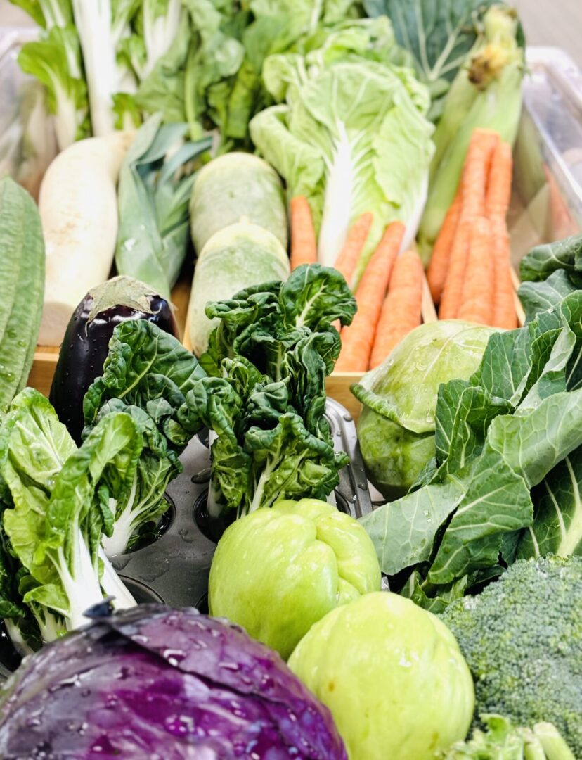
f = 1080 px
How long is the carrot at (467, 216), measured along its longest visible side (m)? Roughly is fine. 0.20 m
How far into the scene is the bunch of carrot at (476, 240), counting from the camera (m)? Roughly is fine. 1.08 m
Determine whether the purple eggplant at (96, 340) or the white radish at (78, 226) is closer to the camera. the purple eggplant
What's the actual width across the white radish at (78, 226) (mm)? 76 mm
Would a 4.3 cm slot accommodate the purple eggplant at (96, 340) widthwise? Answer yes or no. no
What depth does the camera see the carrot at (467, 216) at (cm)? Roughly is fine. 112 cm
